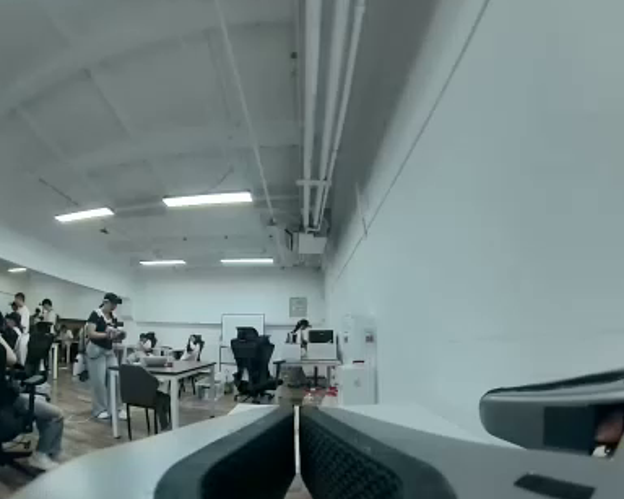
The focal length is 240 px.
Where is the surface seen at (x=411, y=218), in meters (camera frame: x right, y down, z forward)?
(0.601, -0.195, 1.457)

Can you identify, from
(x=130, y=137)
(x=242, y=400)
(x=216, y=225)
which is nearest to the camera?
(x=130, y=137)

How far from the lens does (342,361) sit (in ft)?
11.34

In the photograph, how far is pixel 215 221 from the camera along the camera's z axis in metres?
4.68

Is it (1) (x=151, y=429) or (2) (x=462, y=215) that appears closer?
(2) (x=462, y=215)

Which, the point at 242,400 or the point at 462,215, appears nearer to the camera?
the point at 462,215

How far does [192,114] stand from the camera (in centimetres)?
265.9

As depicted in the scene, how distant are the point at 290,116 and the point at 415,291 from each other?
254.8 cm

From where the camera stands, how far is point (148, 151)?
3.01 metres

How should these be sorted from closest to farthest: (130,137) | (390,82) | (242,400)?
(390,82), (130,137), (242,400)

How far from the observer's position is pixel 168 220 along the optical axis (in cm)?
445.0

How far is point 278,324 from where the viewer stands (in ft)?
16.54

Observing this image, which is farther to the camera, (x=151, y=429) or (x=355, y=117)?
(x=355, y=117)

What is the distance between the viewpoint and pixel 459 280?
0.97m

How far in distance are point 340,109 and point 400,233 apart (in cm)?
101.5

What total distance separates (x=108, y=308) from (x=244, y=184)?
8.718 feet

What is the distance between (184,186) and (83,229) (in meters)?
2.93

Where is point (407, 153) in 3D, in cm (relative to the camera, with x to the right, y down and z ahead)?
(59.5, -61.0, 149.4)

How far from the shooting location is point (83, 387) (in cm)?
276.9

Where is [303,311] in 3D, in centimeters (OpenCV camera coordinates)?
(-18.5, 133.0, 517.7)

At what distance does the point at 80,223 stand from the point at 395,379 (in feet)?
20.05

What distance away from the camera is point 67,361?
4.00m

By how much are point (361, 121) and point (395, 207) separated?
4.425 ft
